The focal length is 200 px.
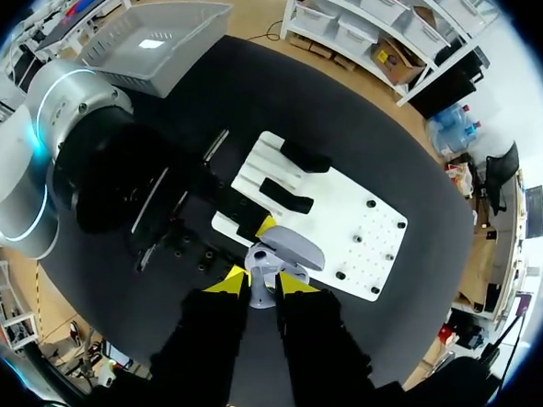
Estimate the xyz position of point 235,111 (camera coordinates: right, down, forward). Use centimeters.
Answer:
(-5.6, -14.4, 27.6)

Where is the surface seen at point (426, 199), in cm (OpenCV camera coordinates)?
(32.4, -0.8, 31.2)

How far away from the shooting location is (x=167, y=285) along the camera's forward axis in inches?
9.17

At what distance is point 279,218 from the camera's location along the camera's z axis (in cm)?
26.0

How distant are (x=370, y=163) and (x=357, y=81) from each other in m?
1.431

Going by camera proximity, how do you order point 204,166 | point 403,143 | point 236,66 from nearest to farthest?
point 204,166, point 236,66, point 403,143

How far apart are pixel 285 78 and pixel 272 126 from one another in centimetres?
11.0

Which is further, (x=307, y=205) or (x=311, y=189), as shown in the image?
(x=311, y=189)

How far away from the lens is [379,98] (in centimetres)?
125.5

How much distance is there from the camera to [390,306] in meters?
0.278

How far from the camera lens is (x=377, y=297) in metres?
0.275

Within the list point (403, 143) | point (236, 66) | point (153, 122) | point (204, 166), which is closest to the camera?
point (204, 166)

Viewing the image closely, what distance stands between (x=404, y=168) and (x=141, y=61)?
1.946 ft

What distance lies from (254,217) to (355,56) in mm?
1637

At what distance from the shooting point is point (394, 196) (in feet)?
0.980

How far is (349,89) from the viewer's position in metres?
0.314

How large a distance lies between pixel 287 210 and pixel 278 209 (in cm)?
1.3

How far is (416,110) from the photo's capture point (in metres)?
1.320

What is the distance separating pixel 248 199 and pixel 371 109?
33.2 centimetres

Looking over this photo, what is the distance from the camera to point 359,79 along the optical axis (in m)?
1.251

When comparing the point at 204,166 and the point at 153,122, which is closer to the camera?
the point at 204,166

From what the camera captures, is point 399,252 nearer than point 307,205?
No

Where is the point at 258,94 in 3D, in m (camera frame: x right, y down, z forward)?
(-0.021, -0.181, 0.285)
